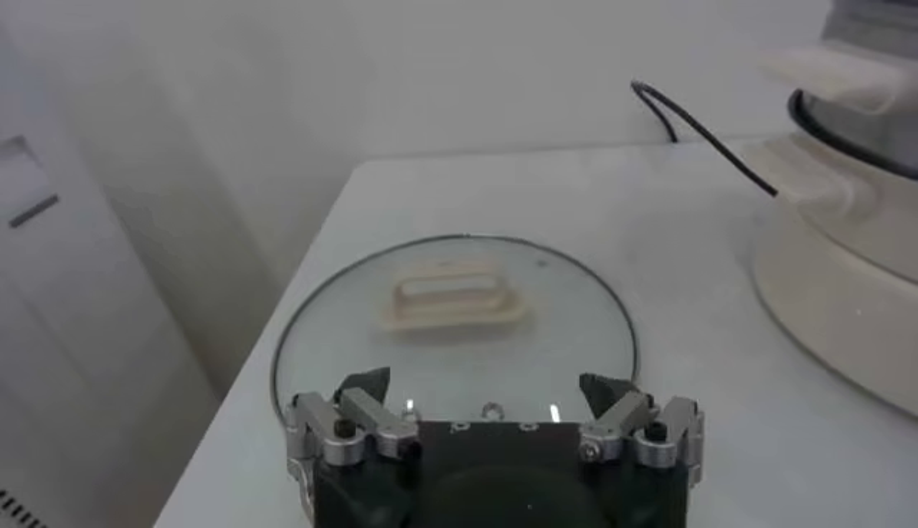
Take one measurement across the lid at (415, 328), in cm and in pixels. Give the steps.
Physical span ≈ 28.4 cm
Edges: (286, 328), (631, 328)
Span in pixels = 631 - 286 = 345 px
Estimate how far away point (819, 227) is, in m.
0.309
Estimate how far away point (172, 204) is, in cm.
72.5
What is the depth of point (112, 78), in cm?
61.5
